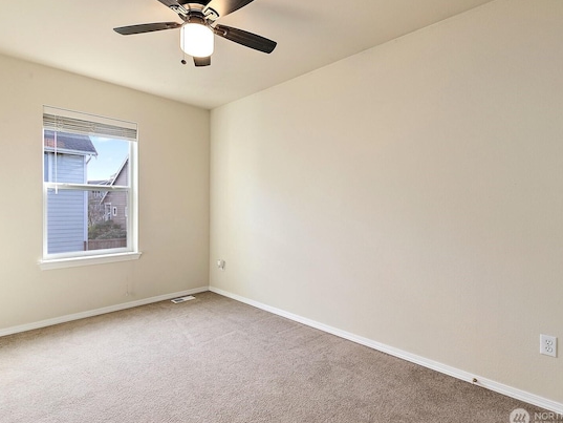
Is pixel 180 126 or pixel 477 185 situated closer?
pixel 477 185

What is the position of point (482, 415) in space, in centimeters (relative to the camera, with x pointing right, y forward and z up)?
(116, 187, -117)

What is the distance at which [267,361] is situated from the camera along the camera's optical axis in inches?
96.5

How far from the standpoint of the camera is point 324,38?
8.30 feet

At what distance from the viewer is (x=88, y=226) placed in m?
3.41

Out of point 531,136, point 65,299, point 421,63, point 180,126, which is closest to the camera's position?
point 531,136

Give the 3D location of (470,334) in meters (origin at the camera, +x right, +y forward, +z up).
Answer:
(1.30, 2.23, -0.84)

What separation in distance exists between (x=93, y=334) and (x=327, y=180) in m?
2.63

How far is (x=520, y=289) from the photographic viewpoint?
2035mm

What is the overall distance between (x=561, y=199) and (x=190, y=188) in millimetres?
3696

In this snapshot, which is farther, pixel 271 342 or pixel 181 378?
pixel 271 342

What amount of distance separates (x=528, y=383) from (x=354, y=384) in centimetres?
104

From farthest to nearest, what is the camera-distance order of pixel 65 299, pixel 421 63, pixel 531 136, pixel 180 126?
pixel 180 126 → pixel 65 299 → pixel 421 63 → pixel 531 136

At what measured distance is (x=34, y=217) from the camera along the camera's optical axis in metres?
2.96

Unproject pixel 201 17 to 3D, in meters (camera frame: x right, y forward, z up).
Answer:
(-0.50, 1.96, 1.22)

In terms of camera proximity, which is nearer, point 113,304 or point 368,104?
point 368,104

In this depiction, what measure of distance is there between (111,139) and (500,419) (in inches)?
162

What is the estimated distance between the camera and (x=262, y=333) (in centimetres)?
299

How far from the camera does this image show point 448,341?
2.33 meters

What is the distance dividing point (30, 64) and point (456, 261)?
4.05m

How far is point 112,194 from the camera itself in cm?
361

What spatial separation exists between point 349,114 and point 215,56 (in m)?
1.31

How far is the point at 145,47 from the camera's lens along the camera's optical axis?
2.62 m
